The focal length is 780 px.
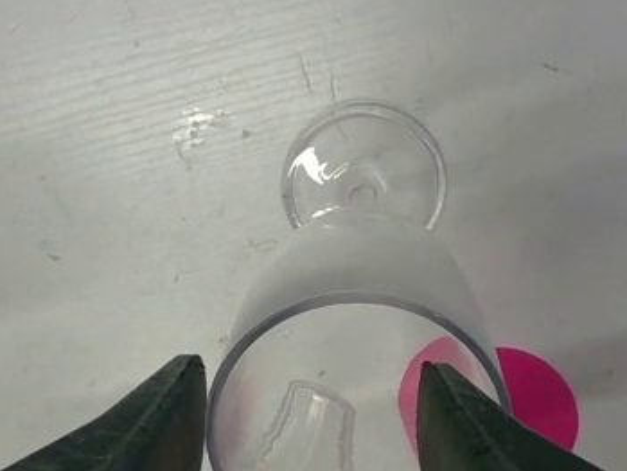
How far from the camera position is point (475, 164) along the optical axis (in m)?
0.329

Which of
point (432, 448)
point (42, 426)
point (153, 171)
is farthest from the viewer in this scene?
point (42, 426)

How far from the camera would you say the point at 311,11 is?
0.322m

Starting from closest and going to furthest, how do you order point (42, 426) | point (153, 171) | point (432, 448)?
point (432, 448) < point (153, 171) < point (42, 426)

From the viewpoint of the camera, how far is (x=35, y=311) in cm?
36.7

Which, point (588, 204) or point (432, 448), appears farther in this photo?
point (588, 204)

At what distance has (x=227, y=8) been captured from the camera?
0.325 m

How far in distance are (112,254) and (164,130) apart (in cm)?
6.2

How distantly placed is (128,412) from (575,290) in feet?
0.880

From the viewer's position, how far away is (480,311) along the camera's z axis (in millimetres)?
342

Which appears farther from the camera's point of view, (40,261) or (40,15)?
(40,261)

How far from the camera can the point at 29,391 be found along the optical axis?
378mm

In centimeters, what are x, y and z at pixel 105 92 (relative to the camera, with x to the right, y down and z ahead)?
(-8.9, -6.1, 33.9)

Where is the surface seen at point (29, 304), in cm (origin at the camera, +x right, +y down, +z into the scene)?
(-13.3, 3.3, 36.7)

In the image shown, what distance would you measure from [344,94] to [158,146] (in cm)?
8.4

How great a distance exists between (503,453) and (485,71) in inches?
9.85

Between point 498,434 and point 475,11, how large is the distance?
24.8cm

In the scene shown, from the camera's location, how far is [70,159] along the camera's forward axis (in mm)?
348

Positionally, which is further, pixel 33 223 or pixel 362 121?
pixel 33 223

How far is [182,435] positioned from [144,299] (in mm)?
244

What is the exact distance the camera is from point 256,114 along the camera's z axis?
0.334 meters

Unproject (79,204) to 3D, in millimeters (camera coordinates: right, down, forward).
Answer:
(-105, -14, 352)

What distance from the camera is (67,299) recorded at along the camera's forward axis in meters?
0.364
